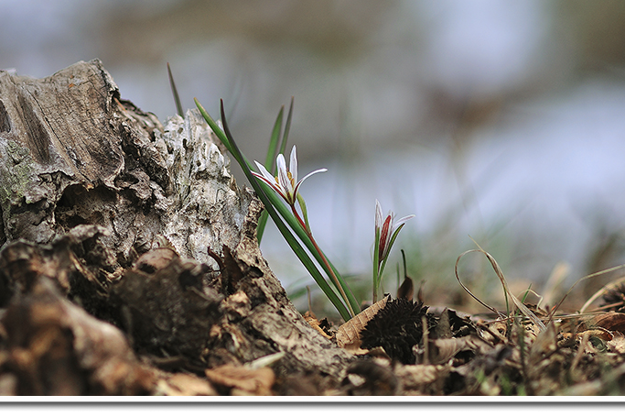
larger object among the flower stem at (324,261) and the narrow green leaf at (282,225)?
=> the narrow green leaf
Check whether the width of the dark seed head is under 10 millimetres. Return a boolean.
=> false
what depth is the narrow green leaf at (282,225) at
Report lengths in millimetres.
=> 282 millimetres
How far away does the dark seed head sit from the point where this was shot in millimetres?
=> 252 millimetres
